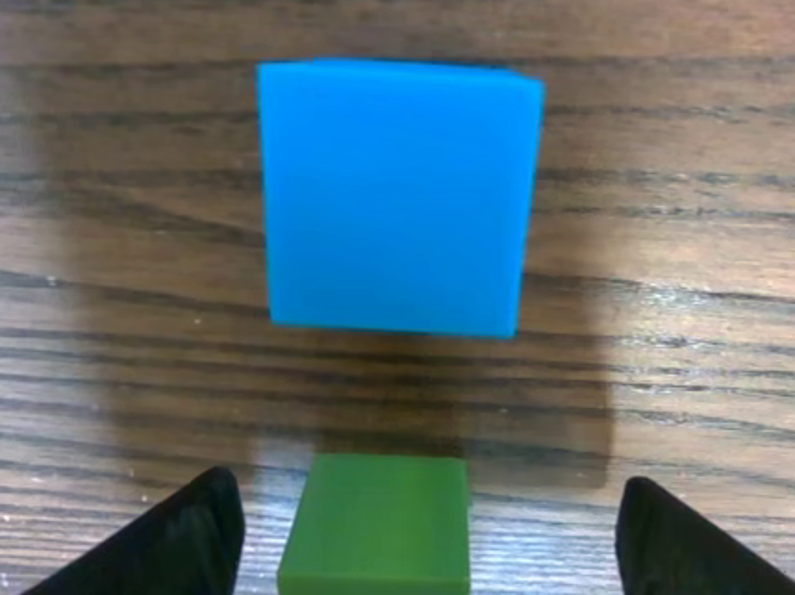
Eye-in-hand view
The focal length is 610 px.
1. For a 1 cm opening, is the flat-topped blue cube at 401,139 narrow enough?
no
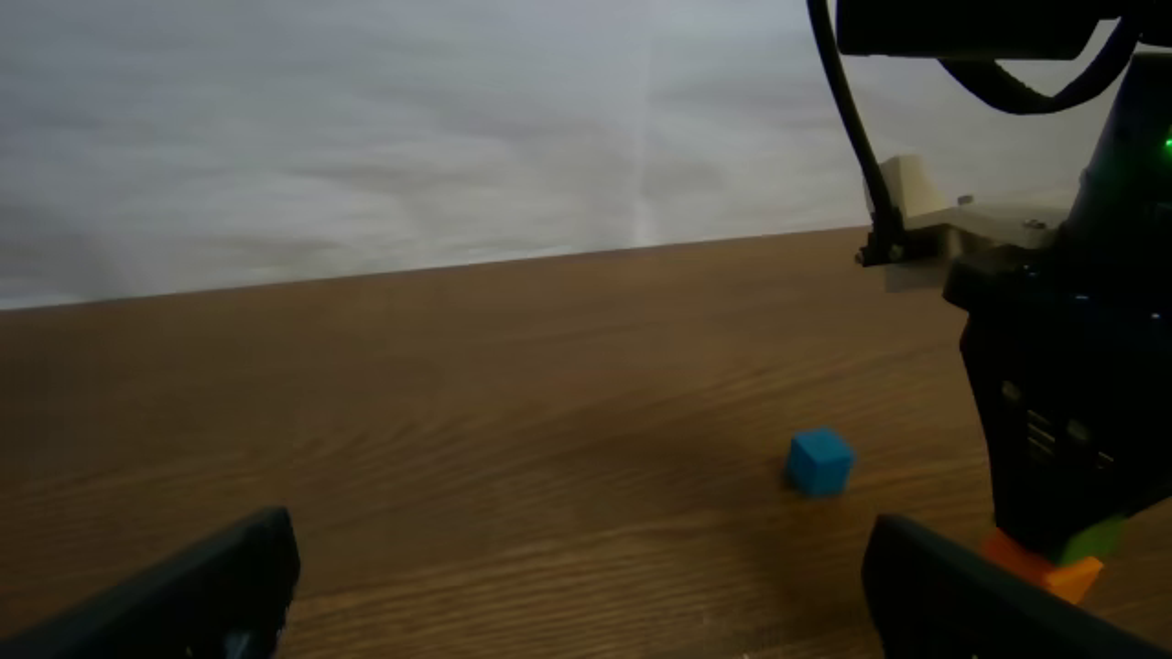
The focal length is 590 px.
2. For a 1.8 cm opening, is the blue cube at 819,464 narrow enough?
no
